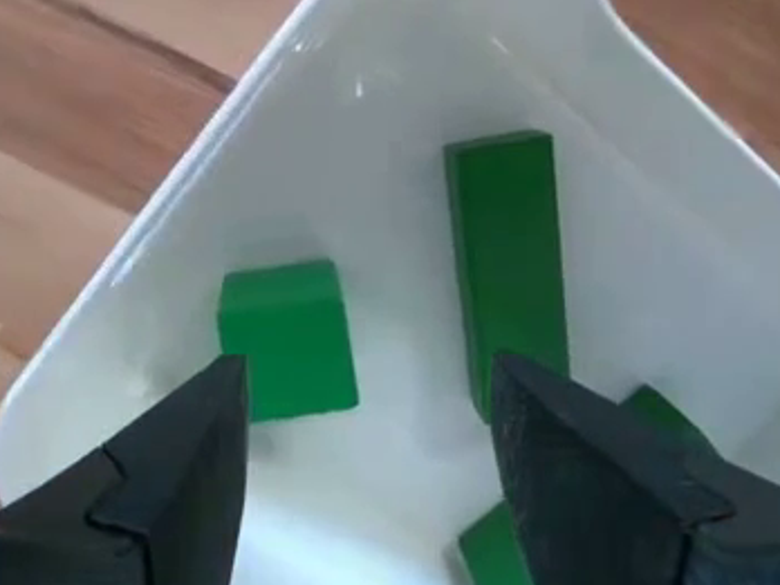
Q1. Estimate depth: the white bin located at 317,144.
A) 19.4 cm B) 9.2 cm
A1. A

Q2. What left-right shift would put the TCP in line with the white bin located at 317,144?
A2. left: 0.8 cm

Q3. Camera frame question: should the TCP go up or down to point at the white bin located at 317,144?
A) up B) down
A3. A

